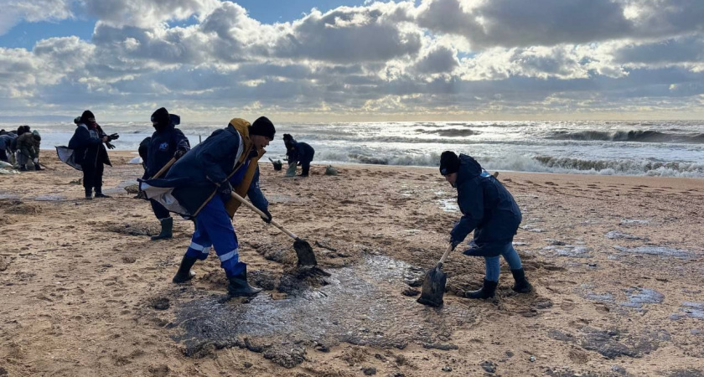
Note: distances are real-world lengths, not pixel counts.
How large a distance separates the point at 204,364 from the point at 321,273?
5.34 ft

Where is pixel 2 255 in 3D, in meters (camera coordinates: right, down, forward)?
(-3.61, 0.69, 4.86)

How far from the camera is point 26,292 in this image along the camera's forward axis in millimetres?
3953

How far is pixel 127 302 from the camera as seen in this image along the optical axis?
3.83m

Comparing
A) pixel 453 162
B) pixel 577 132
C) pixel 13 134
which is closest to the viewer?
pixel 453 162

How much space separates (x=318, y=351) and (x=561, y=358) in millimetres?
1599

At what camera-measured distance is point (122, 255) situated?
501cm

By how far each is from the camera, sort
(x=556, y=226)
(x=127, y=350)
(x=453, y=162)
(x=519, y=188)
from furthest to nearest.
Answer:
(x=519, y=188), (x=556, y=226), (x=453, y=162), (x=127, y=350)

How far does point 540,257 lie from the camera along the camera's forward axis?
5.31 m

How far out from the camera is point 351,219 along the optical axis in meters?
7.18

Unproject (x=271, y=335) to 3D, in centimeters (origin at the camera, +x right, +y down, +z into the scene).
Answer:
(-56, 104, 333)

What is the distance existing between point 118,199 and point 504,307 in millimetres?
6979

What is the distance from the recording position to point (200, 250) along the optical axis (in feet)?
13.5

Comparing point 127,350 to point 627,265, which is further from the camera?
point 627,265

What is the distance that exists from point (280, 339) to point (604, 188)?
9.39 metres

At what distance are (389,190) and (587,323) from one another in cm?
668

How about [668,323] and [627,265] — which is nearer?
[668,323]

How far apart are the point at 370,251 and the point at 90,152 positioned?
18.4 feet

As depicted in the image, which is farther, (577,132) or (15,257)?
(577,132)

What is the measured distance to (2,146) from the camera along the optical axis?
13.0m

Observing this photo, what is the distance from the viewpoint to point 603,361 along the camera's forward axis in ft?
10.1

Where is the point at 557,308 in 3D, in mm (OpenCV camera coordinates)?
(1701, 995, 3902)

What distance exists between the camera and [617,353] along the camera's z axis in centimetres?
316
